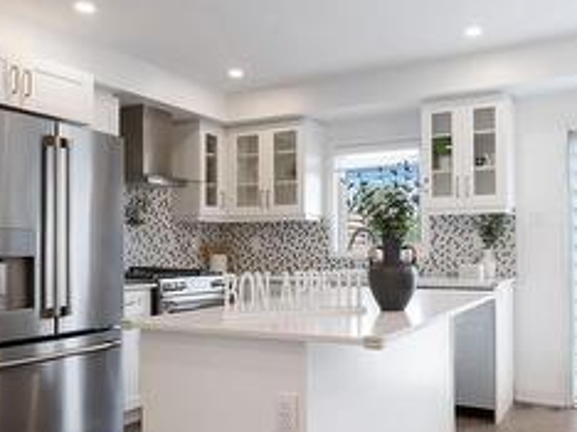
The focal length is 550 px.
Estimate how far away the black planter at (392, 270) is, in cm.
220.7
